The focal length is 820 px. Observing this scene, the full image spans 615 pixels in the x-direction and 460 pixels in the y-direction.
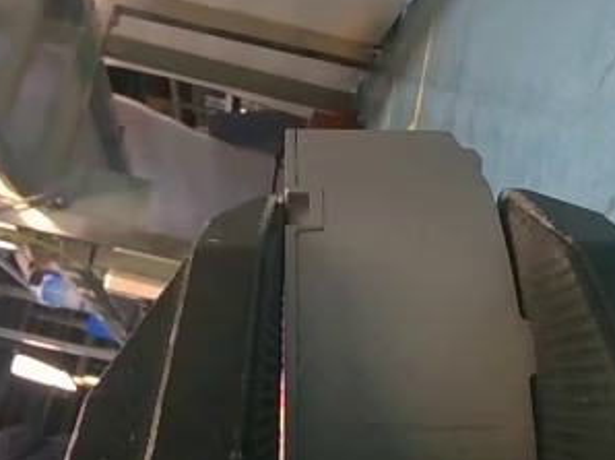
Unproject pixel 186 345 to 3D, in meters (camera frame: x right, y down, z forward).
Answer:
(-0.010, 0.010, 0.070)

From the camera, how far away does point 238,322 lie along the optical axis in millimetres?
73

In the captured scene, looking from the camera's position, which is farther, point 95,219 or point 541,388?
point 95,219

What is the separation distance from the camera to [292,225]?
0.10 m

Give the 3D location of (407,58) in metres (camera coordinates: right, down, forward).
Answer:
(0.112, -0.192, 0.896)

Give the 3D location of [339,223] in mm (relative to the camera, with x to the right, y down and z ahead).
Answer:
(4, -1, 95)

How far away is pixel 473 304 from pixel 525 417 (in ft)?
0.04

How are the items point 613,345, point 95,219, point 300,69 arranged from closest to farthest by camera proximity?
point 613,345
point 95,219
point 300,69

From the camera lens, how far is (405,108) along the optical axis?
845 mm

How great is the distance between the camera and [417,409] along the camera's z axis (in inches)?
3.22

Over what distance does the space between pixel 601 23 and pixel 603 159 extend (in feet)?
0.24

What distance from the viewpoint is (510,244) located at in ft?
0.31

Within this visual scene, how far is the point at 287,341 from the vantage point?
0.279ft

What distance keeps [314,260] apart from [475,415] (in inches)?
0.92

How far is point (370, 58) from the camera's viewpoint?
1124 millimetres

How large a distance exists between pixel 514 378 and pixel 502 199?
0.99 inches

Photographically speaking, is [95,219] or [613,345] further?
[95,219]

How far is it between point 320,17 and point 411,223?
100.7 cm

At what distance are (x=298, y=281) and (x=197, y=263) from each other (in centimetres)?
1.4

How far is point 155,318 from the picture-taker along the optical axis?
0.247 feet

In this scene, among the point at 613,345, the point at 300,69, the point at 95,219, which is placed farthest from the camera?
the point at 300,69

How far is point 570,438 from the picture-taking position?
74mm

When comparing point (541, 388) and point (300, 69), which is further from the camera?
point (300, 69)
